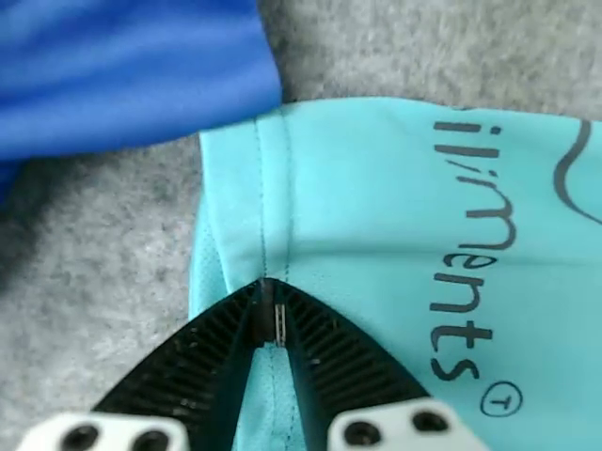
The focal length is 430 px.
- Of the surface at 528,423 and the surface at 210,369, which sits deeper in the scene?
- The surface at 528,423.
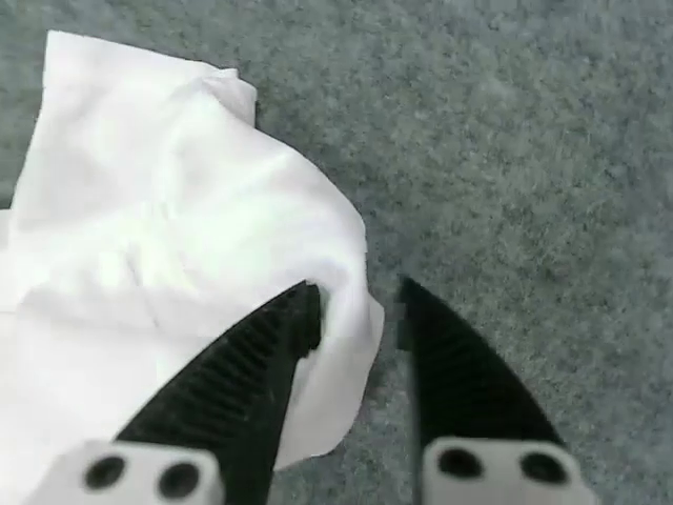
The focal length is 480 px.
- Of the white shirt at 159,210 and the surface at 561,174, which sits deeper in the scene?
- The surface at 561,174.
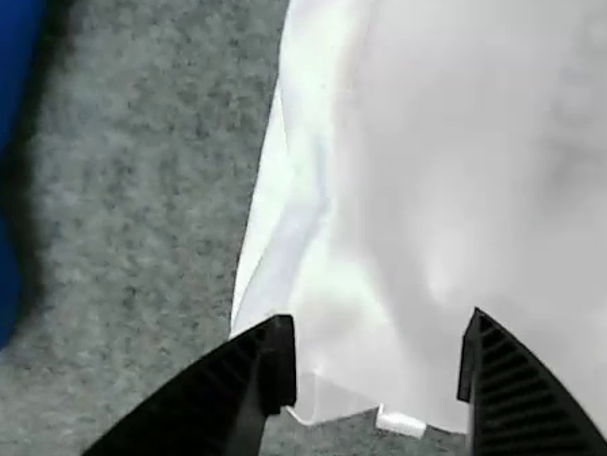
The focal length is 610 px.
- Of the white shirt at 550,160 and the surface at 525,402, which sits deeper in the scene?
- The white shirt at 550,160.
